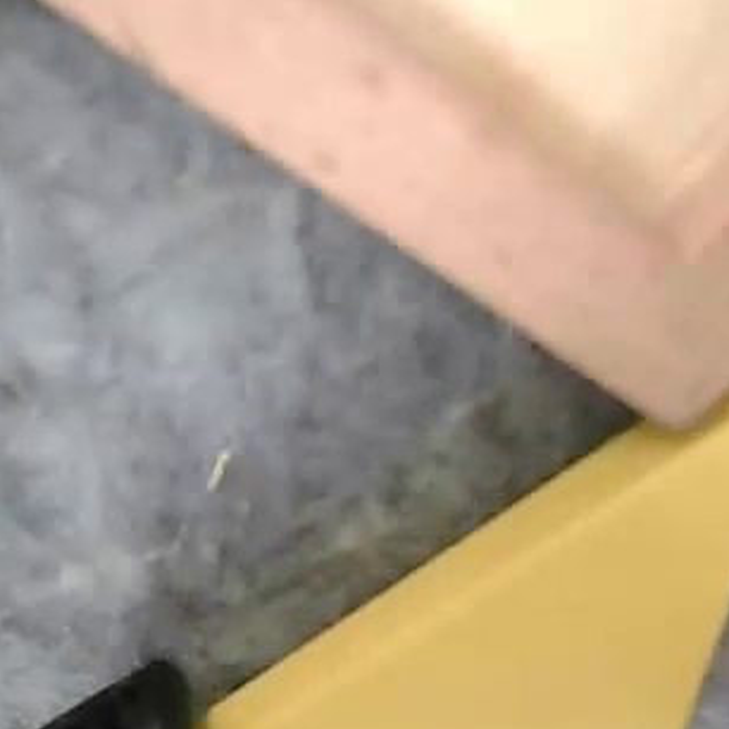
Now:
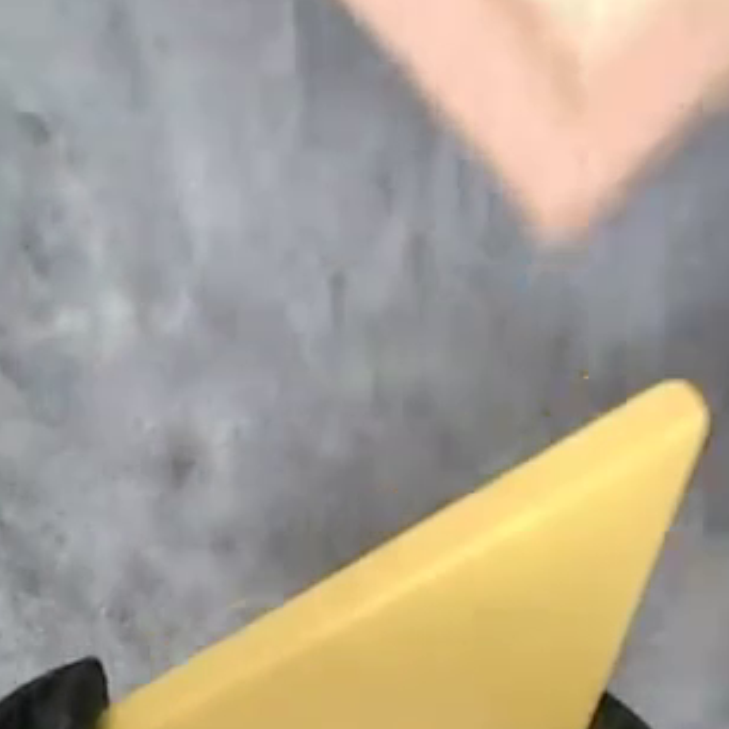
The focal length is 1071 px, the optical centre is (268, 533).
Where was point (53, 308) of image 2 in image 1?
[36, 574]
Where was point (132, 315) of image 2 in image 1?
[130, 564]
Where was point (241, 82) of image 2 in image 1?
[199, 296]
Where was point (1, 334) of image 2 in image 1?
out of view
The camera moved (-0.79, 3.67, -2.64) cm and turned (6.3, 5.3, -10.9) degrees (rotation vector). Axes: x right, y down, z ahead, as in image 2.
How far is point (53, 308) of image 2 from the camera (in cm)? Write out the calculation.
Match in image 1: (36, 574)
Lens distortion: small
With the camera's turn undone = (36, 574) rotated by (-6.3, -5.3, 10.9) degrees = (-87, 639)
Disparity in y = 639 - 308 = 331 px
Pixels from centre = 639 - 533 = 106 px
Depth = (focal length × move down - pixels from centre × move ahead) / disparity = (1071 × 3.67 - 106 × (-2.64)) / 331 = (3930.57 - (-279.84)) / 331 = 4210.41 / 331 = 12.7 cm
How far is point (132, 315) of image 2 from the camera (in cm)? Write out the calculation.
Match in image 1: (130, 564)
Lens distortion: small
With the camera's turn undone = (130, 564) rotated by (-6.3, -5.3, 10.9) degrees = (12, 647)
Disparity in y = 647 - 315 = 332 px
Pixels from centre = 647 - 533 = 114 px
Depth = (focal length × move down - pixels from centre × move ahead) / disparity = (1071 × 3.67 - 114 × (-2.64)) / 332 = (3930.57 - (-300.96)) / 332 = 4231.53 / 332 = 12.7 cm
